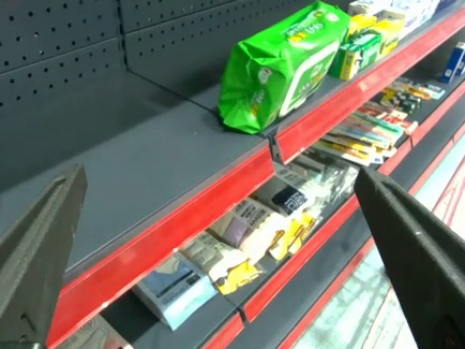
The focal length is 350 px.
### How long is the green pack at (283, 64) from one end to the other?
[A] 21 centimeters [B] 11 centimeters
A

